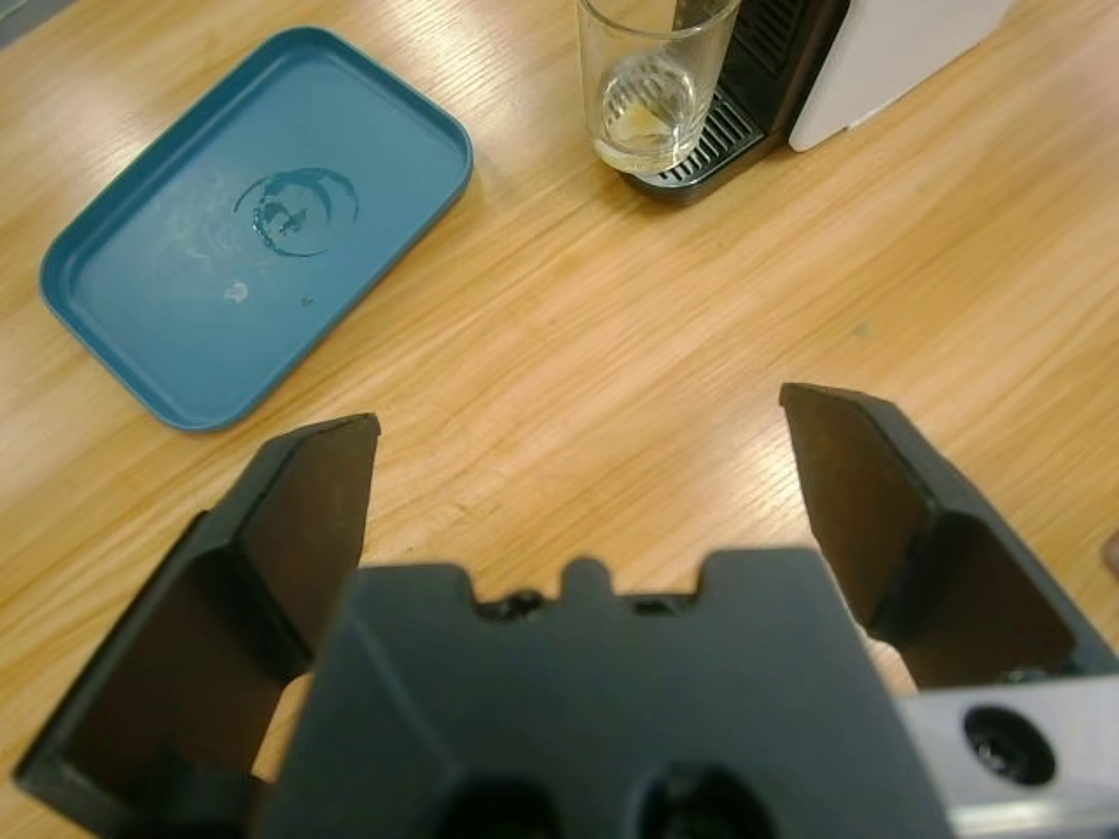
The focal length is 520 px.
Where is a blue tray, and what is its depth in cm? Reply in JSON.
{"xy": [242, 235], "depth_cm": 30.8}
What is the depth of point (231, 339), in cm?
29.7
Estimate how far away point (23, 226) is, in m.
0.31
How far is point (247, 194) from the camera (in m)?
0.31
